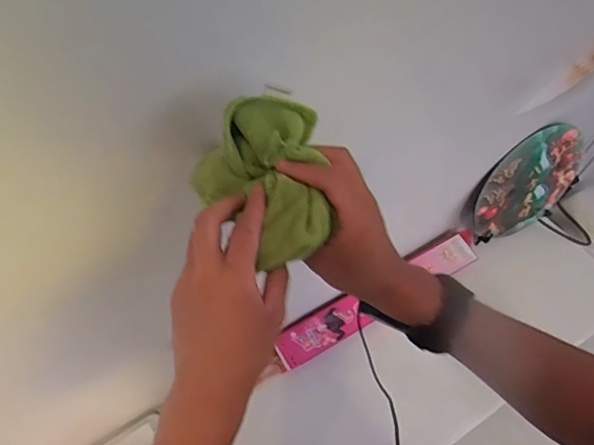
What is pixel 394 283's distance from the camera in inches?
15.17

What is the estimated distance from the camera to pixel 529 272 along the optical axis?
119.5 centimetres

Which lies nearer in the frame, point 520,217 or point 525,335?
point 525,335

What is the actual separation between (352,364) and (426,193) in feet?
1.393

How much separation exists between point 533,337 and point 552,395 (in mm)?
46

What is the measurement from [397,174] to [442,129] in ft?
0.440

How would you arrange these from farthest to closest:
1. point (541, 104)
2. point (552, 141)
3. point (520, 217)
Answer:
point (520, 217) > point (552, 141) > point (541, 104)

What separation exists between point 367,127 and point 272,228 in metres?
0.746

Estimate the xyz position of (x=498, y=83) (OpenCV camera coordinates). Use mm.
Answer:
(361, -251, 871)

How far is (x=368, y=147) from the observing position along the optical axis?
103.1cm

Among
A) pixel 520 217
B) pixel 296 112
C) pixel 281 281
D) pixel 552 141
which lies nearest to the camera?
pixel 281 281

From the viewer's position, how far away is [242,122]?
1.165ft

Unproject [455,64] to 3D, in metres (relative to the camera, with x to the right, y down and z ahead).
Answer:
(0.287, -0.290, 0.872)

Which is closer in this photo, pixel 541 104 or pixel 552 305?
pixel 541 104

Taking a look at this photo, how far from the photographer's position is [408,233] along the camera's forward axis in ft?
3.618

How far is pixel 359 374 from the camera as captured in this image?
82.9 cm

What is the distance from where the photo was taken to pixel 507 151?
99.4 cm

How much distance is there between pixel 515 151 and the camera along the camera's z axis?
1.005 m

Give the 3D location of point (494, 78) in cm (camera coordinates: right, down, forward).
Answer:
(35.3, -26.0, 86.5)

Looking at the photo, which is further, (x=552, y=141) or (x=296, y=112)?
(x=552, y=141)

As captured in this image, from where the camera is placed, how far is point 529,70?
2.832 ft

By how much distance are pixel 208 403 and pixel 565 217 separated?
4.045 ft

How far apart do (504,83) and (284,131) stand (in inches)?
25.58
